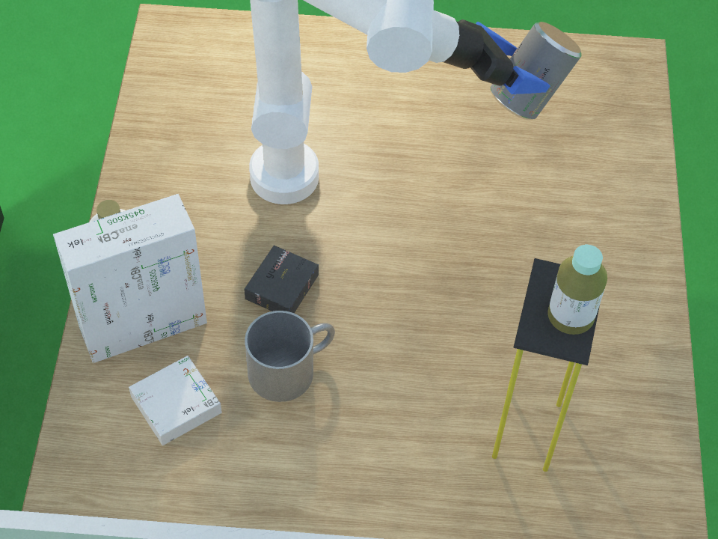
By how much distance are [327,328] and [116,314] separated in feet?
0.890

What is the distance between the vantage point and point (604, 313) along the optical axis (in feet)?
5.965

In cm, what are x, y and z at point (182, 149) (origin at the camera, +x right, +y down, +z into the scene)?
(-26.3, -17.9, 196.5)

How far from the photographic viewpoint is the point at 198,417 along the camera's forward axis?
1686 mm

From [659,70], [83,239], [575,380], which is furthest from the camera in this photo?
[659,70]

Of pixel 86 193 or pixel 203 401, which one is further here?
pixel 86 193

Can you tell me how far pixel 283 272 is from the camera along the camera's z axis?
181.1cm

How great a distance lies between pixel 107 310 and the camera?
1.671 metres

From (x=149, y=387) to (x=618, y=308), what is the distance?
2.131ft

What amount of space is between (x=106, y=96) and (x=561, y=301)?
169.1 cm

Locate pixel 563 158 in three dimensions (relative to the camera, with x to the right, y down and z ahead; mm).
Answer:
(307, -167, 1974)

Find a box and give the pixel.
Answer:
(175,400)

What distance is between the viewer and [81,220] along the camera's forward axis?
8.778 ft

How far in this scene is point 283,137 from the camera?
1797mm

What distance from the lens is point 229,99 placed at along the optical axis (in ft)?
6.638

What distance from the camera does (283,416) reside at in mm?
1715

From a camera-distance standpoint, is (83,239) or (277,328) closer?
(83,239)

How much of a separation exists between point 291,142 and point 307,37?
0.356 meters
